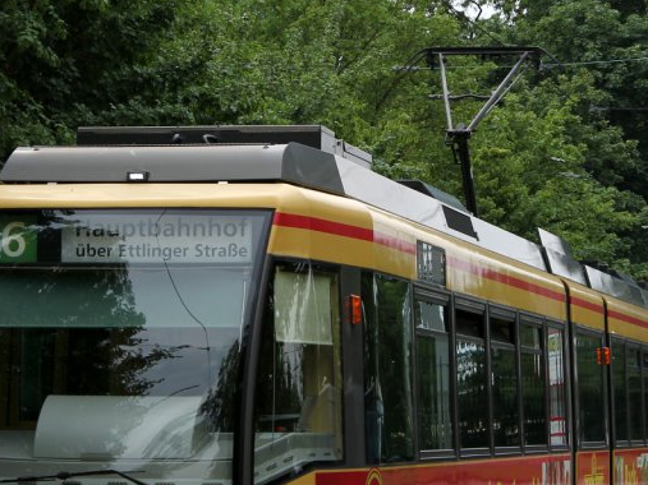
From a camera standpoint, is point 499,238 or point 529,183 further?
point 529,183

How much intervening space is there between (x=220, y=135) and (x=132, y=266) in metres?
2.15

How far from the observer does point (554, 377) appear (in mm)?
16481

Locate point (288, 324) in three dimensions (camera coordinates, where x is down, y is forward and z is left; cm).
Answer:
(48, 1046, 21)

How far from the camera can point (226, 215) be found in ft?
34.2

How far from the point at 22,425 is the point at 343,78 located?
29.9 metres

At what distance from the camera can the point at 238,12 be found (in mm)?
45226

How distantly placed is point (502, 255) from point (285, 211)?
5.19m

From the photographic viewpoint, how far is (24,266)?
34.1ft

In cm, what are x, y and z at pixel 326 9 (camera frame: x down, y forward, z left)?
(-564, 4391, -6)

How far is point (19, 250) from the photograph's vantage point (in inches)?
412

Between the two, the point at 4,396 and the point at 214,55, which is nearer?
the point at 4,396

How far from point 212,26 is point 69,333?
12686 mm

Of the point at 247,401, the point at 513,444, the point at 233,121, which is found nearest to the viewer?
the point at 247,401

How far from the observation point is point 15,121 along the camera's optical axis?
16492mm

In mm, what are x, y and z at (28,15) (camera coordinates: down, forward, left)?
(-2095, 16765, 2729)

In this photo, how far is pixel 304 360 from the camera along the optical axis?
34.6ft

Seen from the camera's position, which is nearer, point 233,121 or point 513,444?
point 513,444

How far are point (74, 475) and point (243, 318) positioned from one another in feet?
4.22

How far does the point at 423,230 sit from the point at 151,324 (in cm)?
329

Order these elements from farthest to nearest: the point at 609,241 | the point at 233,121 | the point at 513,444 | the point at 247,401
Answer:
the point at 609,241
the point at 233,121
the point at 513,444
the point at 247,401

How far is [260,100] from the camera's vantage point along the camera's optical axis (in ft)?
64.5

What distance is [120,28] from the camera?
1839 centimetres
